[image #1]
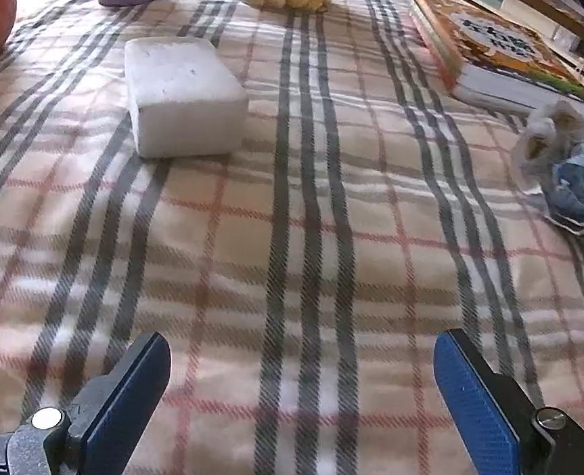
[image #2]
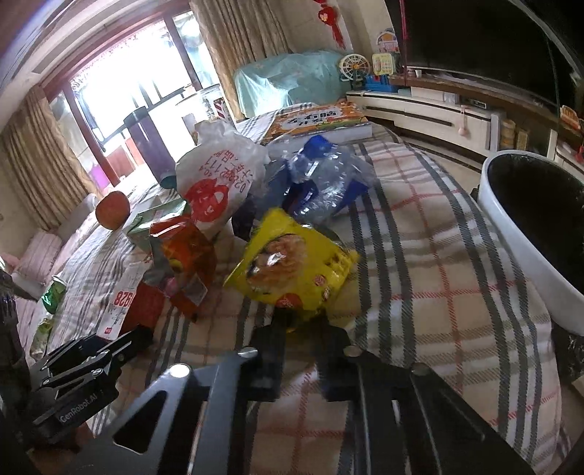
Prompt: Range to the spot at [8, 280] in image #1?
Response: 133 millimetres

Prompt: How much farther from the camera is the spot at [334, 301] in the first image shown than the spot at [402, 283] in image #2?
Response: 29 millimetres

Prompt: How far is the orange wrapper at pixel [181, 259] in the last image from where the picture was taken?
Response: 112 millimetres

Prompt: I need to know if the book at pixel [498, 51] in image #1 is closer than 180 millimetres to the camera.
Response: no

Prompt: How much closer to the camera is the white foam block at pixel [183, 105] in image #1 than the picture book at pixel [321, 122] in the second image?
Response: 140 millimetres

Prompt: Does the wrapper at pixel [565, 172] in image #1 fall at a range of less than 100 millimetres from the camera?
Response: no

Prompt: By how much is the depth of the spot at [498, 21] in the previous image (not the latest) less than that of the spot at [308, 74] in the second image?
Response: 1034 millimetres

